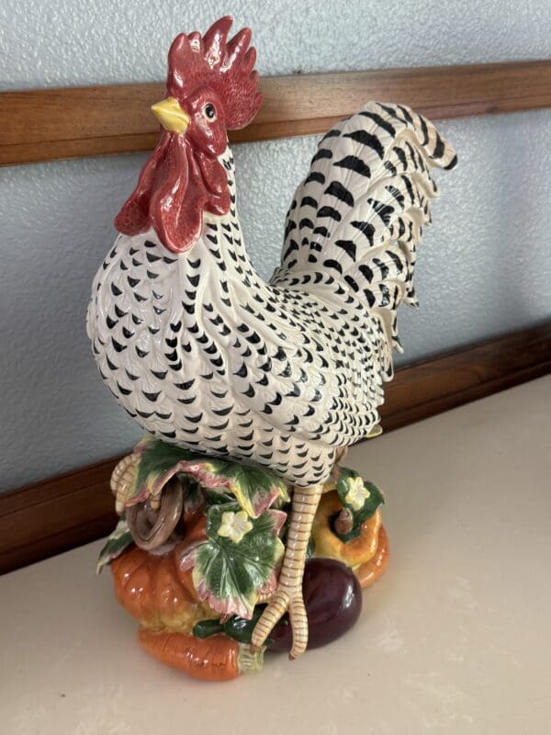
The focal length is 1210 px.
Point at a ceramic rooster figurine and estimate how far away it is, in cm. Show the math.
Pixel: (248, 325)
Endpoints: (248, 31), (253, 642)
Span in pixels = √((253 − 248)² + (642 − 31)²) = 611 px
Real span ≈ 41.1 cm
Depth = focal length × real span ÷ span in pixels = 1210 × 41.1 ÷ 611 = 81.4 cm
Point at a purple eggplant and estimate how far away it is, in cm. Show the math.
Pixel: (323, 604)
Endpoints: (288, 650), (349, 567)
Span in pixels = √((349 − 288)² + (650 − 567)²) = 103 px
Real span ≈ 7.7 cm
Depth = focal length × real span ÷ span in pixels = 1210 × 7.7 ÷ 103 = 90.5 cm
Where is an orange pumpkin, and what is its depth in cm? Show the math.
Pixel: (161, 585)
Endpoints: (156, 555), (166, 629)
Span in pixels = √((166 − 156)² + (629 − 555)²) = 75 px
Real span ≈ 5.5 cm
Depth = focal length × real span ÷ span in pixels = 1210 × 5.5 ÷ 75 = 88.7 cm
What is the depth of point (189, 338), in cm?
78.1
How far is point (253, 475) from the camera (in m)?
0.866
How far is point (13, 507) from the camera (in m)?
1.014
